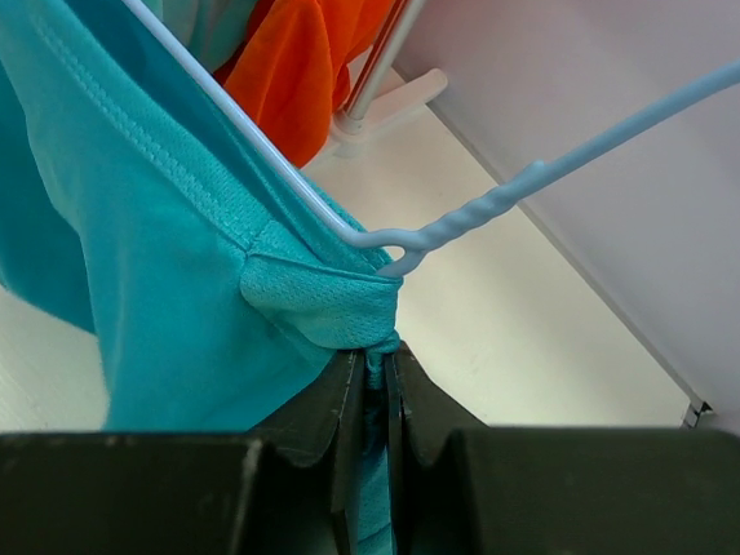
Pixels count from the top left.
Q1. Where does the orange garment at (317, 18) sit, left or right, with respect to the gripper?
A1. left

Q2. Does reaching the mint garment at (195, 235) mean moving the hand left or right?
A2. left

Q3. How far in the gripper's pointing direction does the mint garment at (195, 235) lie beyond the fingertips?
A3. about 1.9 centimetres

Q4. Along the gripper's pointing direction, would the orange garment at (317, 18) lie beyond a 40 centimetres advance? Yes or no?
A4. no

